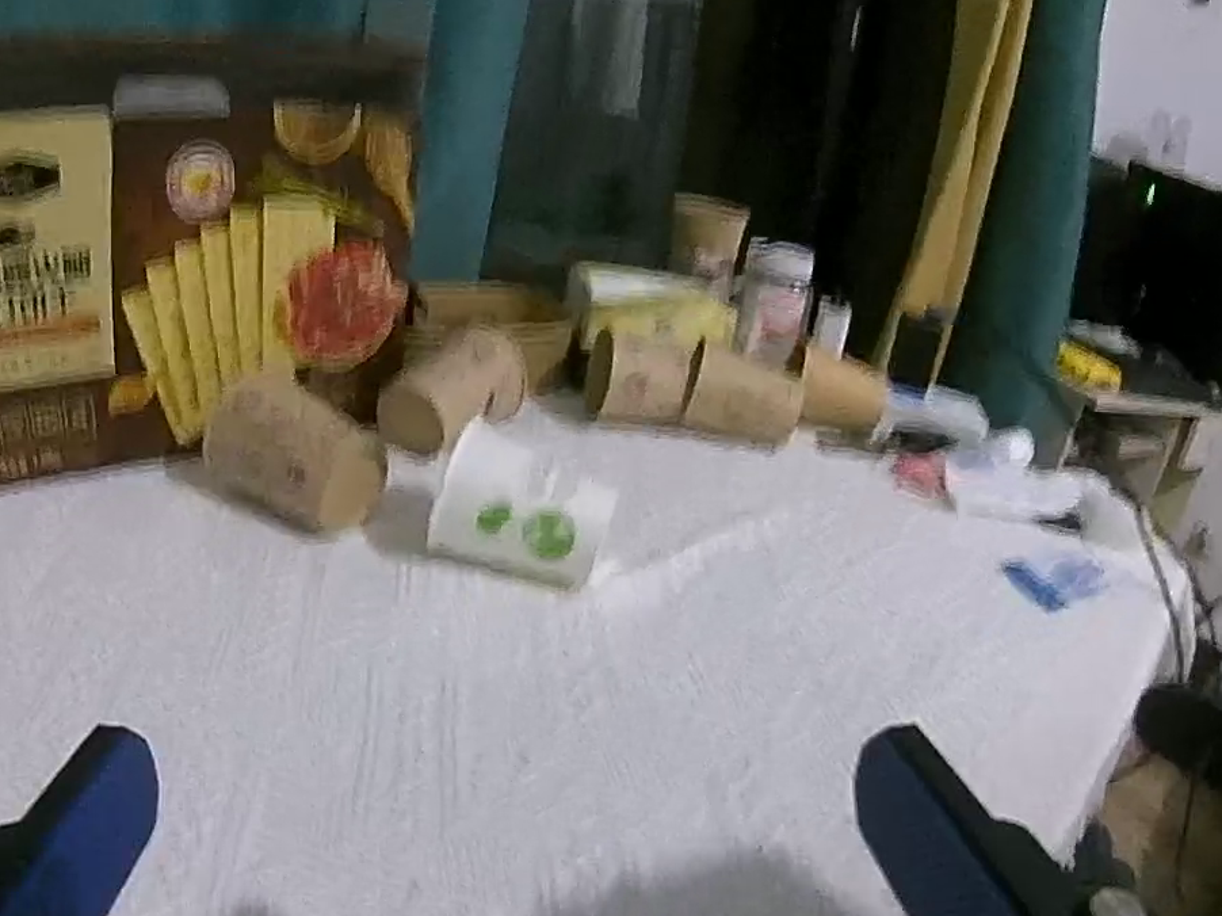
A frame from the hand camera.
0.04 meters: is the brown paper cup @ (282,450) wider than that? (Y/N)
Y
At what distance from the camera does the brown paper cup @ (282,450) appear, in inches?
Approx. 16.8 inches
